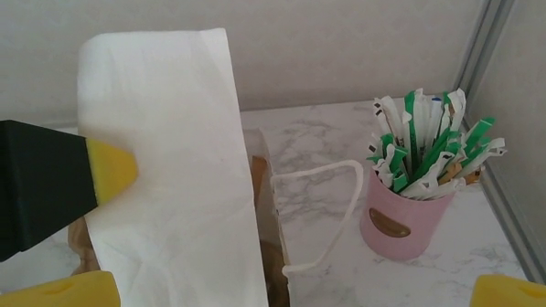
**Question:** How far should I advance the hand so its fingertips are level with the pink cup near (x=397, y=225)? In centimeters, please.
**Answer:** 29.9 cm forward.

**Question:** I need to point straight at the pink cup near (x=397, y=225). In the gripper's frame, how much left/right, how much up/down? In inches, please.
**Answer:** Go 5.0 in right and 7.7 in down.

